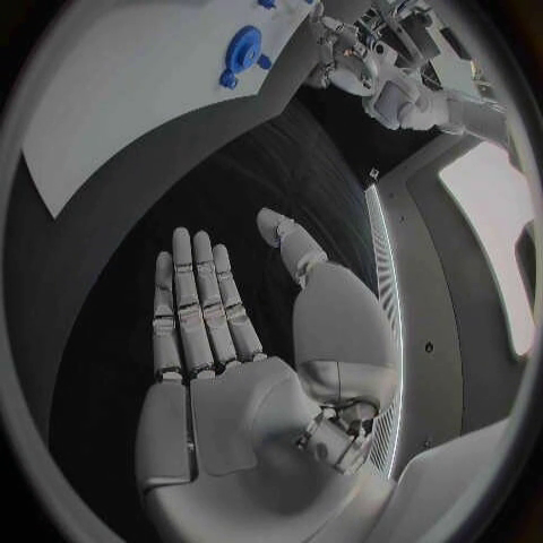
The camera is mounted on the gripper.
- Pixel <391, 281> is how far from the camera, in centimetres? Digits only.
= 155.8
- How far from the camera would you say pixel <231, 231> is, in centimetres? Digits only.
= 63.1
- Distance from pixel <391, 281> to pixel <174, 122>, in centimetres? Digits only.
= 222.5
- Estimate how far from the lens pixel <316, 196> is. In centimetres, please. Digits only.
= 120.6
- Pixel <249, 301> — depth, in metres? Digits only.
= 0.577
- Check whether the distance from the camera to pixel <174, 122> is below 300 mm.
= Yes
